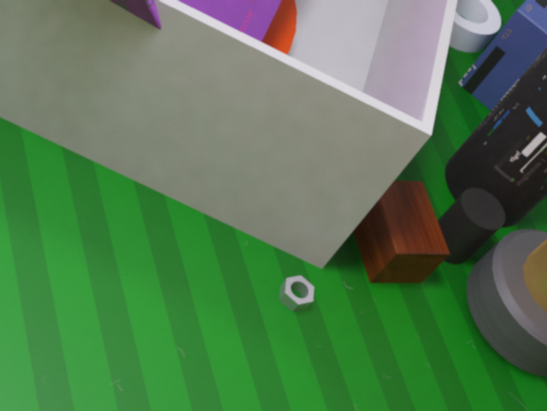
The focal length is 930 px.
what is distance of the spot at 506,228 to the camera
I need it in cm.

59.6

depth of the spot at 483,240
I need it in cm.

54.1

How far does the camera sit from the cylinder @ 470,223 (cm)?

53.2

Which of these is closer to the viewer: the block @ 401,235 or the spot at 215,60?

spot at 215,60

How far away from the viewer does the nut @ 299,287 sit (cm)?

50.0

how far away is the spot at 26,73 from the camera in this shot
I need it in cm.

46.4

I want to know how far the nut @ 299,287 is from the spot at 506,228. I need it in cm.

16.7

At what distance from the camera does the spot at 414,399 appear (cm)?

49.2

